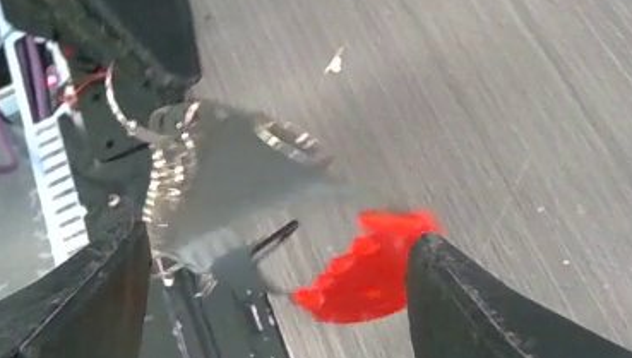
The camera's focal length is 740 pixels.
is the camera less than 30 in away from the surface at (266, 302)
Write 1 for yes and 0 for no. Answer: 1
What's the camera depth reading for the surface at (593, 168)? No need to be exact. Answer: 18 in
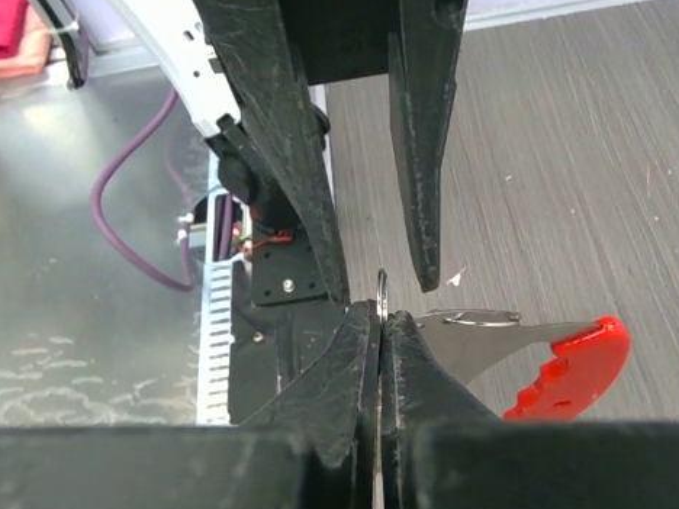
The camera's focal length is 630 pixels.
is the camera less than 20 in away from the surface at (235, 254)
Write 1 for yes and 0 for no. Answer: 0
What's the camera depth reading for the surface at (440, 299)? No need to be exact. Answer: 21 in
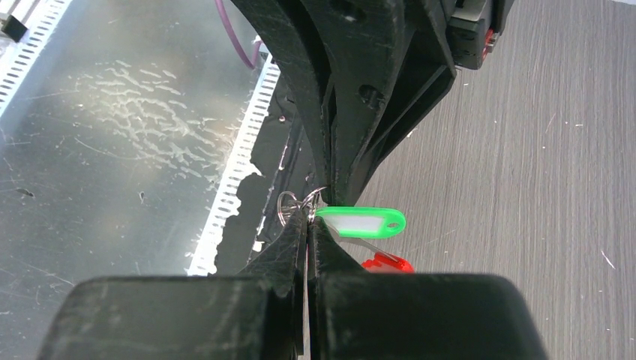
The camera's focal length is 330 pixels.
is the camera less than 10 in away from the surface at (408, 210)
Write 1 for yes and 0 for no. Answer: 0
What's the camera depth reading for the surface at (436, 64)? No need to be exact. Answer: 5 in
